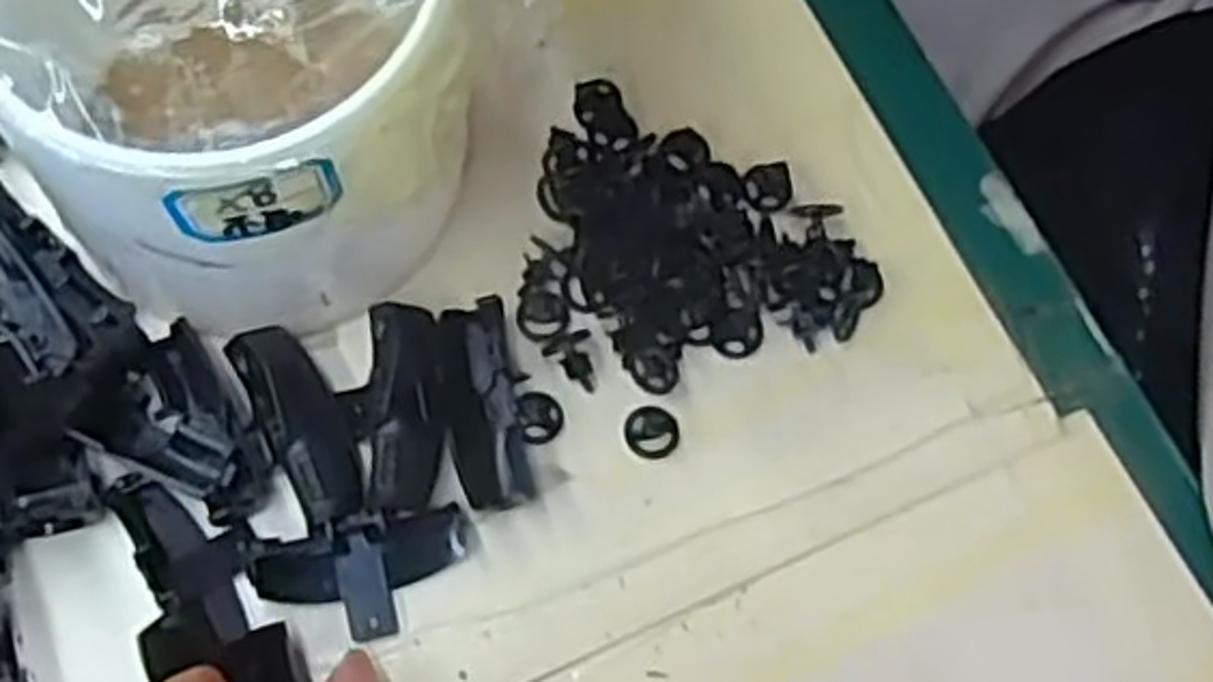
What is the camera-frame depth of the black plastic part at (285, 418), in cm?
24.8
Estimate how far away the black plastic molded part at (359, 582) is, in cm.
24.1
